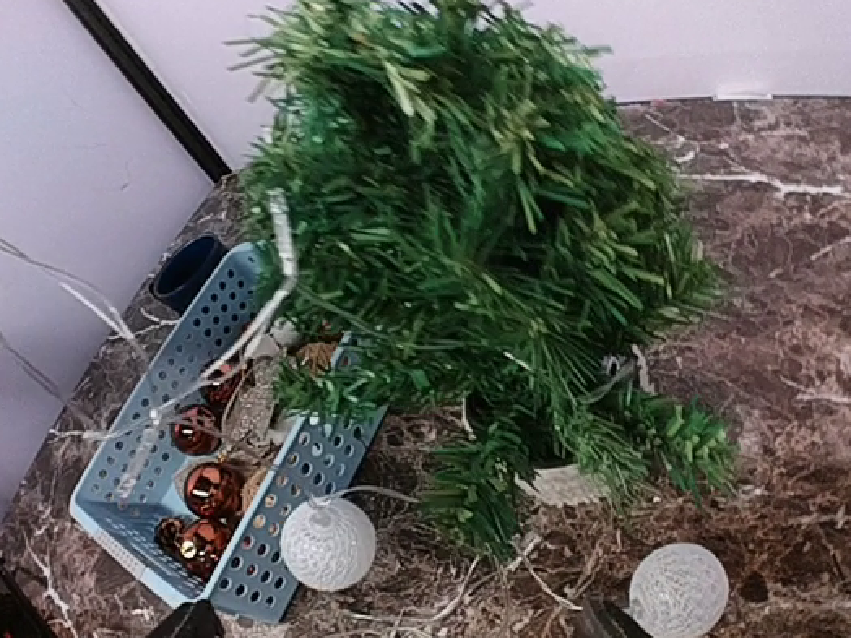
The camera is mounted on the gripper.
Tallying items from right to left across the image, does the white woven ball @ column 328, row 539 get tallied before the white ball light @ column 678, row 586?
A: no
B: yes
A

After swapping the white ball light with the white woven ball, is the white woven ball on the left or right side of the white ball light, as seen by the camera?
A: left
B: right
B

